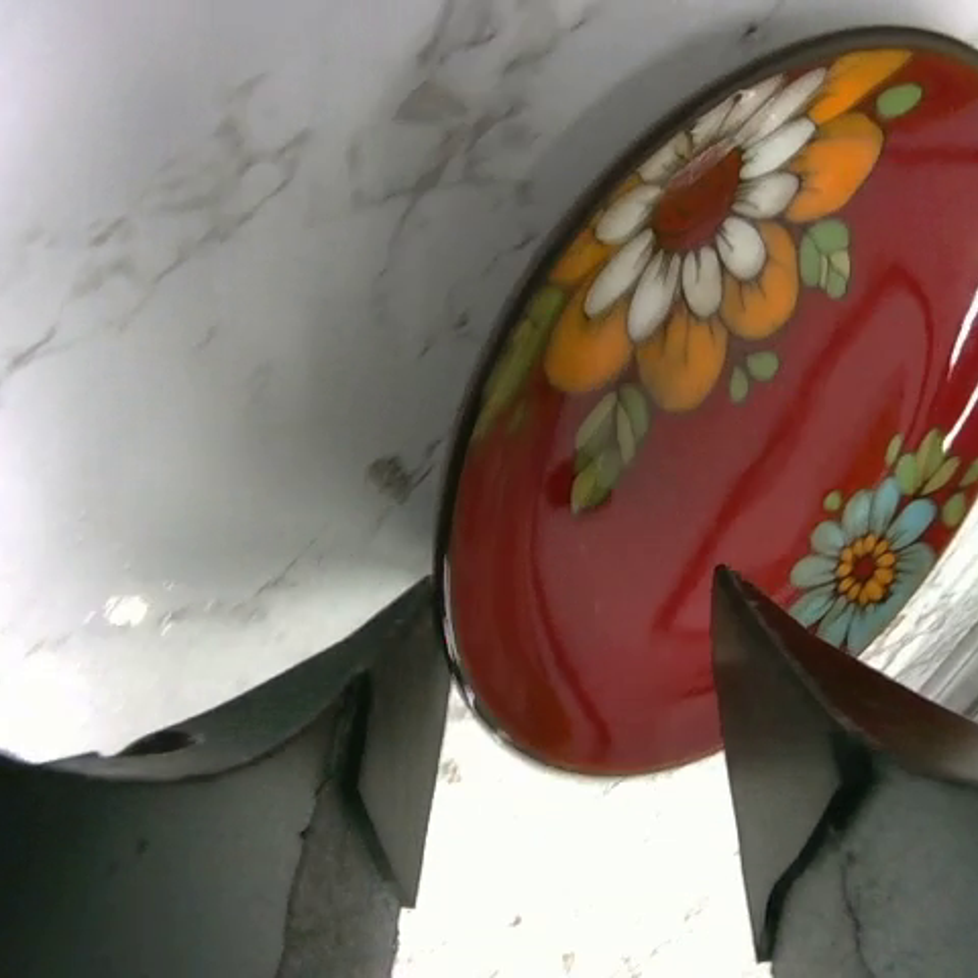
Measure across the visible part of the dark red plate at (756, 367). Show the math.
Real span ≈ 15.1 cm
Opposite edges: (532, 754), (958, 43)
Span in pixels = sqrt((958 - 532)^2 + (754 - 43)^2) = 829 px
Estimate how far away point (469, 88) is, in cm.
11.5
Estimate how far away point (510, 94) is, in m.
0.12
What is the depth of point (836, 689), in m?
0.09
